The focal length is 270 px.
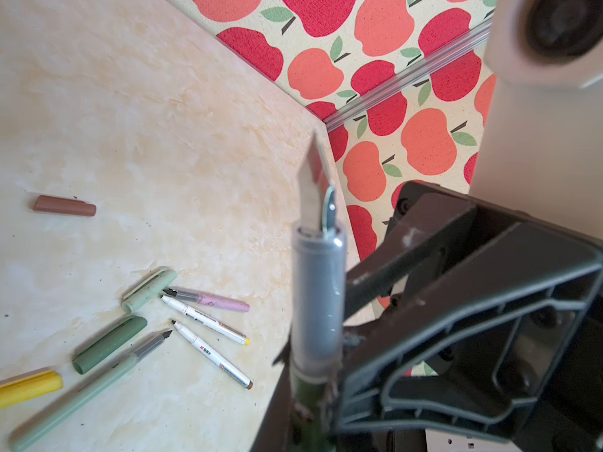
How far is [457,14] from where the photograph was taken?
2.117ft

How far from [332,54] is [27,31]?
0.580 metres

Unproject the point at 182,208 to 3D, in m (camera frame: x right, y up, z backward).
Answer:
(-0.151, 0.021, -0.357)

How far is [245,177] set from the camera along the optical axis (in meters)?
0.474

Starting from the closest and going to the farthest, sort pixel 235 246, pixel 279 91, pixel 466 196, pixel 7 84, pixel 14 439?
pixel 466 196, pixel 14 439, pixel 7 84, pixel 235 246, pixel 279 91

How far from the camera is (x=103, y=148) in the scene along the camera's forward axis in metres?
0.298

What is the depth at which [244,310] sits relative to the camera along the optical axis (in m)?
0.383

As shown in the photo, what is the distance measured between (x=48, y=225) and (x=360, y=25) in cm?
68.0

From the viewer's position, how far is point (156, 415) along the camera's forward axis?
27.0cm

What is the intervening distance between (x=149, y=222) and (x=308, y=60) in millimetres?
561

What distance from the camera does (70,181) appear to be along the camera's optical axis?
10.46 inches

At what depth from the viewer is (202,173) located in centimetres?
40.0

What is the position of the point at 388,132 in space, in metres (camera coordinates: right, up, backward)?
(0.272, 0.271, -0.827)

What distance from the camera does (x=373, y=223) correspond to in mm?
837

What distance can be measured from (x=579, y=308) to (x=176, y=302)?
324 millimetres

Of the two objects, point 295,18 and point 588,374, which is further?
point 295,18

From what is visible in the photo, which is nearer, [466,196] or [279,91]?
[466,196]

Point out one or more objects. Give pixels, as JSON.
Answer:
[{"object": "green barrel", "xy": [310, 421]}]
